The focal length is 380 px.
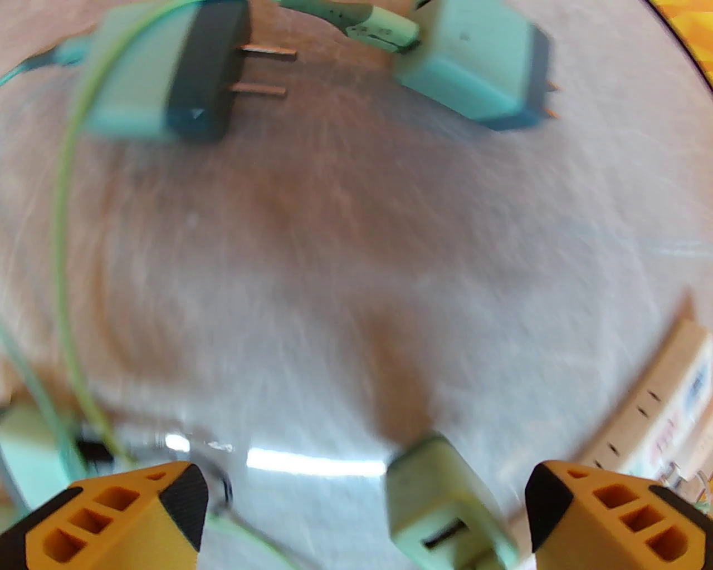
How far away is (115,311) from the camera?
4.10 inches

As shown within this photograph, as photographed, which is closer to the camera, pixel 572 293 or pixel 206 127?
pixel 206 127

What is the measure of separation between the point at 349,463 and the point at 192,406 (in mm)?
65

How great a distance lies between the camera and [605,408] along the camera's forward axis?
17.4 centimetres

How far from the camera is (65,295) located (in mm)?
98

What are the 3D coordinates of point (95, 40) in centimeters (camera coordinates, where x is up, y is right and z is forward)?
(7.0, -7.1, 6.1)

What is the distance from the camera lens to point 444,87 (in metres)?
0.093

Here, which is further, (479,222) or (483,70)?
(479,222)

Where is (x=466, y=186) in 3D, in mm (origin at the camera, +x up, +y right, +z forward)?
(39, 39, 122)

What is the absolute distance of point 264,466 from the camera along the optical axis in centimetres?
13.0

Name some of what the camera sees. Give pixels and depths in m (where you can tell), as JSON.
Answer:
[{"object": "pale green plug", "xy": [445, 512], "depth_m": 0.090}, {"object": "power strip", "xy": [663, 401]}]

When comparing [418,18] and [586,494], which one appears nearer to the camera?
[586,494]

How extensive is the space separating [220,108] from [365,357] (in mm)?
92

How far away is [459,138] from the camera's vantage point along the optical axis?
0.117m

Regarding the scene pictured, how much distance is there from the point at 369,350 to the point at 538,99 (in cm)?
10.1

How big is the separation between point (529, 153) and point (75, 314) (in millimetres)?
177

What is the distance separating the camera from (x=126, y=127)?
7.4 centimetres

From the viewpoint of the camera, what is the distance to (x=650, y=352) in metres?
0.176
